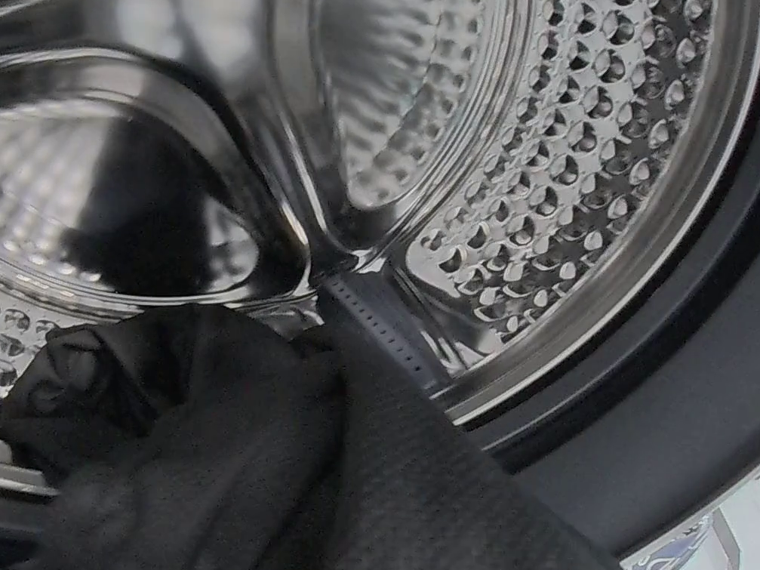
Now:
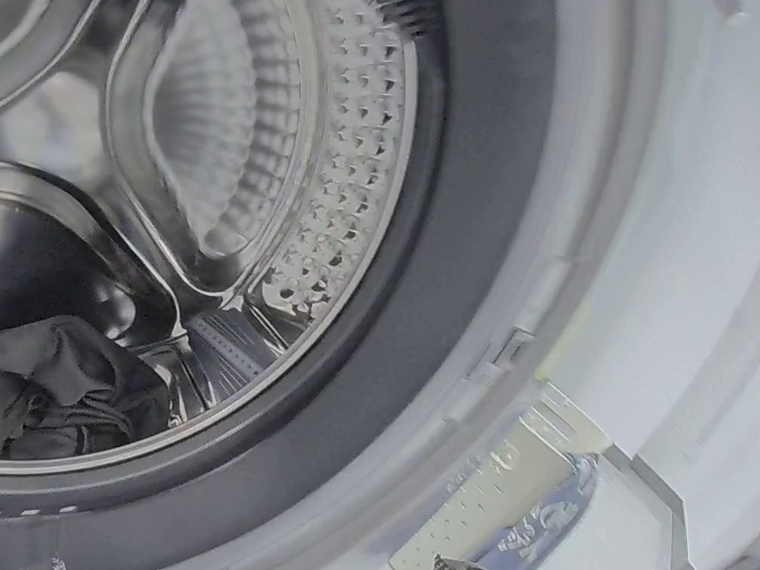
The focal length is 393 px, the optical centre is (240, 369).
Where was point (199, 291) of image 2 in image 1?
[339, 245]
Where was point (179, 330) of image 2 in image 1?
[304, 288]
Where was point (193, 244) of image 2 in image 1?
[343, 188]
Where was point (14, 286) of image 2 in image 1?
[115, 213]
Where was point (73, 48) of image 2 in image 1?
out of view
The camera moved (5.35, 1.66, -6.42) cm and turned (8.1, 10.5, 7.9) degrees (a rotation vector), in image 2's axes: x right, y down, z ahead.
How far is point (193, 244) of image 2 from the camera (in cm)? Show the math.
Match in image 1: (343, 188)
Lens distortion: too large to triangulate
Depth by eye ≈ 37.7 cm
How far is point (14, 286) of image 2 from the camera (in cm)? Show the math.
Match in image 1: (115, 213)
Lens distortion: too large to triangulate
Depth by eye ≈ 33.4 cm
